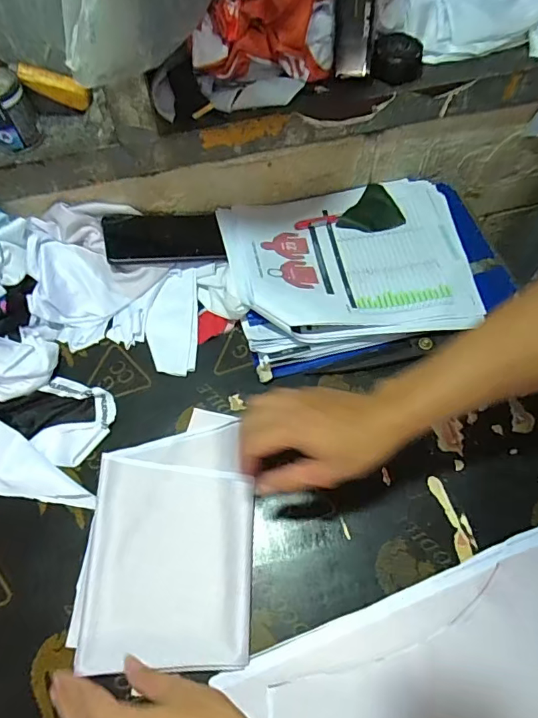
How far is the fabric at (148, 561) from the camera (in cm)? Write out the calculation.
Endpoints: (199, 422), (199, 672)
Physical size ~ 25.9 cm
Size in the image = 672 - 422 = 250 px
Focal length ~ 470 px
Distance = focal length * physical size / size in the image = 470 * 25.9 / 250 = 48.7 cm
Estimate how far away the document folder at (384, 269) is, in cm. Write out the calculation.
Endpoints: (244, 333), (505, 267)
Physical size ~ 35.4 cm
Size in the image = sqrt((505 - 244)**2 + (333 - 267)**2) = 269 px
Distance = focal length * physical size / size in the image = 470 * 35.4 / 269 = 61.9 cm
